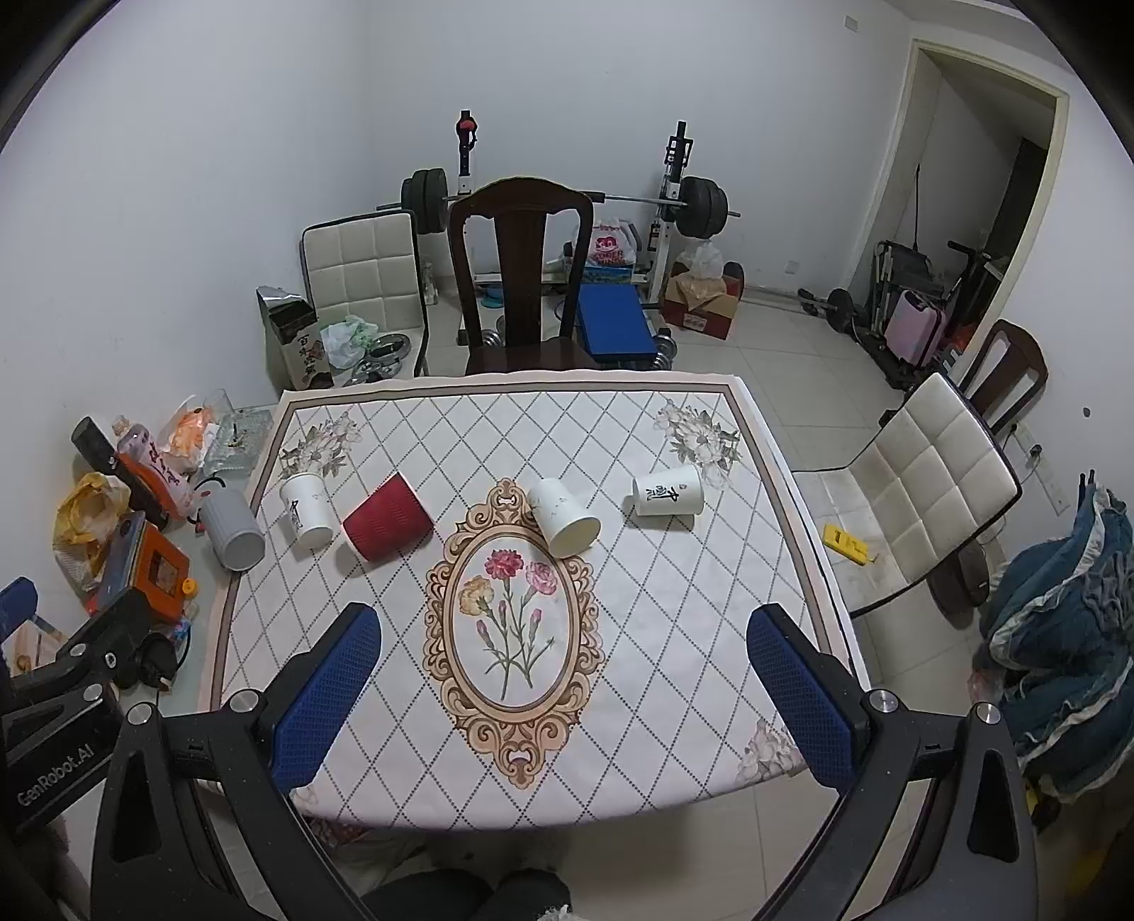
gripper opening for the white printed cup at <568, 529> = 0.060 metres
length estimate for the white printed cup at <568, 529> = 0.105 metres
the red ribbed paper cup at <391, 519> depth from viewpoint = 0.513 metres
